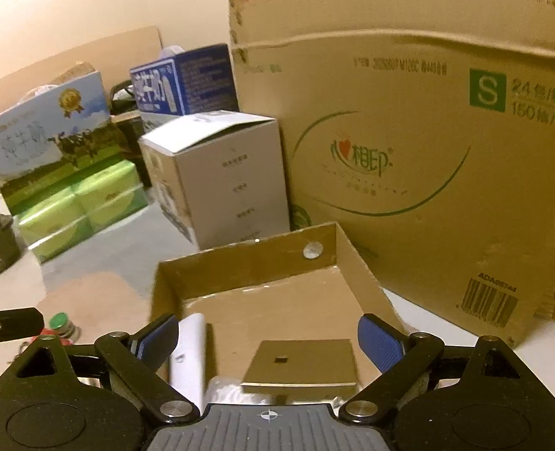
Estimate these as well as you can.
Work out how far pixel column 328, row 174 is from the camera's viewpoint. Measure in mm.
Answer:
Relative to the camera, pixel column 328, row 174 sits at a depth of 343 mm.
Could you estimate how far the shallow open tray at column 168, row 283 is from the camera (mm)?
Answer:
The depth of the shallow open tray at column 168, row 283 is 346 mm.
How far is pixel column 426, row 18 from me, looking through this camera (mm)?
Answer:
The z-distance from the camera to pixel column 426, row 18 is 181 mm.
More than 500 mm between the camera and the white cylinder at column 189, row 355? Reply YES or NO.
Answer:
NO
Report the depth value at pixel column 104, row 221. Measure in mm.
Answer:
The estimated depth of pixel column 104, row 221 from the camera is 556 mm.
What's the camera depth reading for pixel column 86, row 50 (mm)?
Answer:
The camera sees pixel column 86, row 50 at a depth of 1288 mm.
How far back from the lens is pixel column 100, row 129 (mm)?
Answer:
In this image, the depth of pixel column 100, row 129 is roughly 541 mm.
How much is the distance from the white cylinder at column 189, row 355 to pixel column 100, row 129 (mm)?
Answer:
The actual distance between the white cylinder at column 189, row 355 and pixel column 100, row 129 is close to 499 mm.
